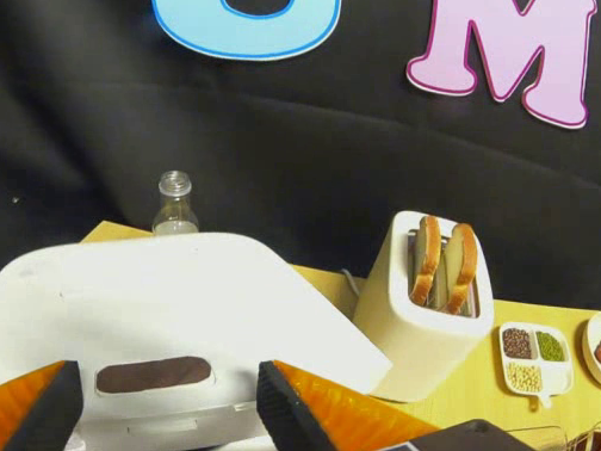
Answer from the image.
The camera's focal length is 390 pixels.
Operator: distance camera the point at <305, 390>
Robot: I'd estimate 5.3 inches.
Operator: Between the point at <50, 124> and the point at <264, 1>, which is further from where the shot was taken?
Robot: Probably the point at <50, 124>.
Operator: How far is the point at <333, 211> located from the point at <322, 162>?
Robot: The distance is about 3.7 inches.
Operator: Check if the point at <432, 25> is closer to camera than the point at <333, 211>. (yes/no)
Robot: yes
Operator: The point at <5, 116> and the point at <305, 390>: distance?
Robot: Roughly 29.1 inches.
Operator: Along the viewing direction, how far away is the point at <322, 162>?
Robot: 23.2 inches.
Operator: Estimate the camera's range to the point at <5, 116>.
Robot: Around 20.8 inches.
